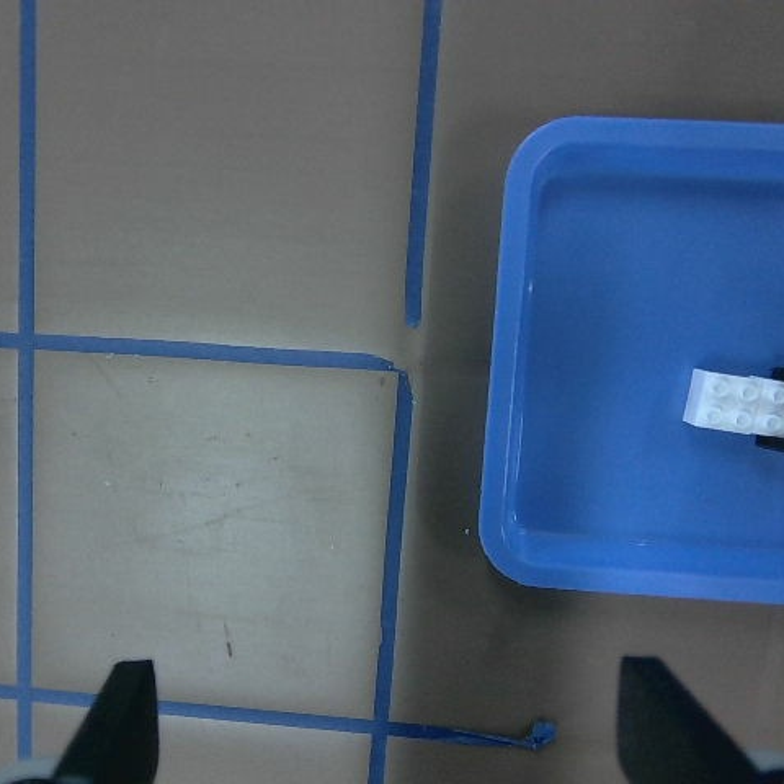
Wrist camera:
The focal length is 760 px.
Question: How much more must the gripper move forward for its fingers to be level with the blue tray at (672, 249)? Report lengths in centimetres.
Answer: about 29.8 centimetres

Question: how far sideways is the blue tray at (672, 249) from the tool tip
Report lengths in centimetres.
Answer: 18.4 centimetres right

